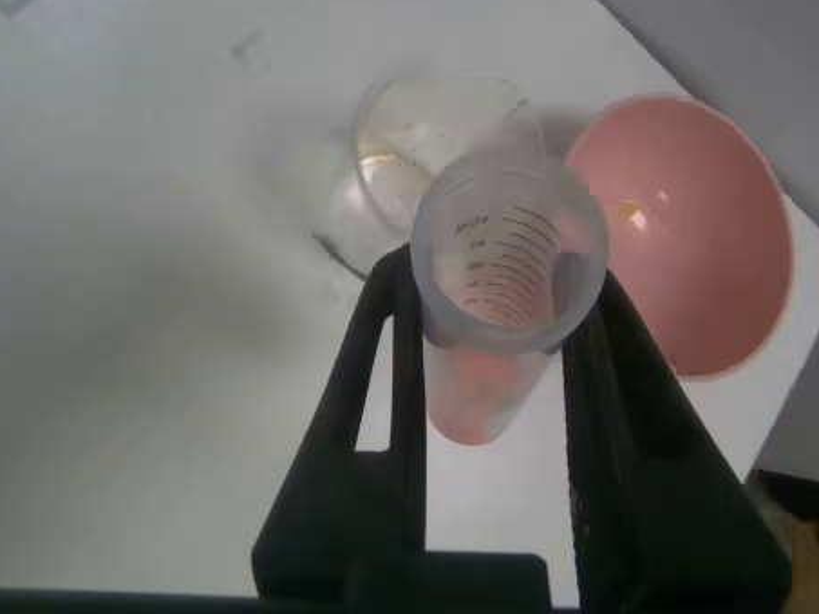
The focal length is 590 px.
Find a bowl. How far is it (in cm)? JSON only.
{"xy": [675, 172], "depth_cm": 34.5}
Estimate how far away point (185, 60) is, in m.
0.300
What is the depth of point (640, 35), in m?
0.392
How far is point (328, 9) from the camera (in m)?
0.328
